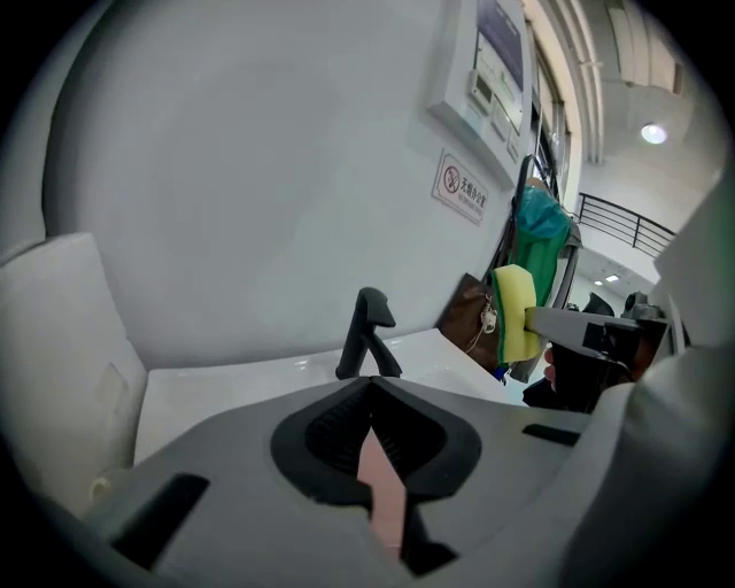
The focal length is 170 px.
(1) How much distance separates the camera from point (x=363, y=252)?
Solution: 32.1 cm
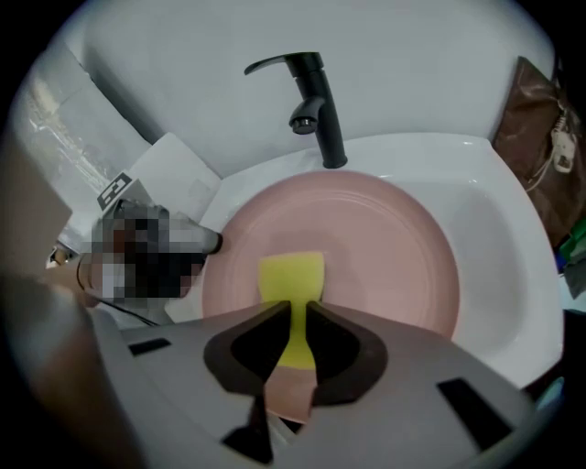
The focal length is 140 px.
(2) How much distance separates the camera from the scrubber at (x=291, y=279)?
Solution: 12.1 cm
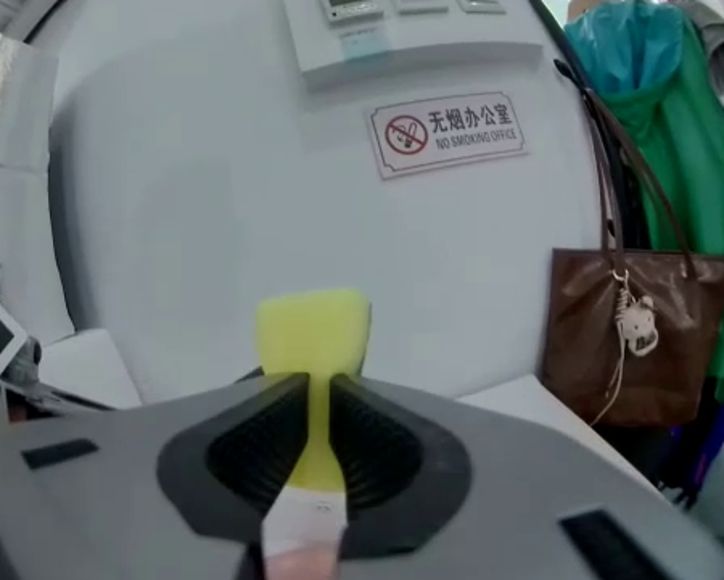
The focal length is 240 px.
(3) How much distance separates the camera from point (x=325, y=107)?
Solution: 31.0 cm
